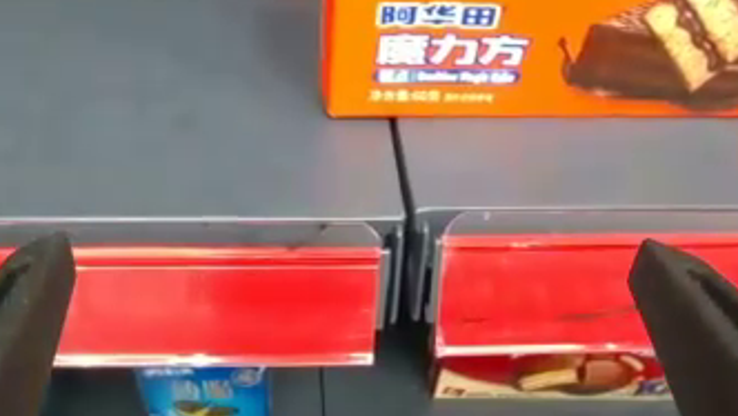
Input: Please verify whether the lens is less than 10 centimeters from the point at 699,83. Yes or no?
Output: No
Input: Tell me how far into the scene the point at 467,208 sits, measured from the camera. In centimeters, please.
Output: 23.1 centimeters
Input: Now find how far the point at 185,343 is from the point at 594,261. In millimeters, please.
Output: 131 millimeters
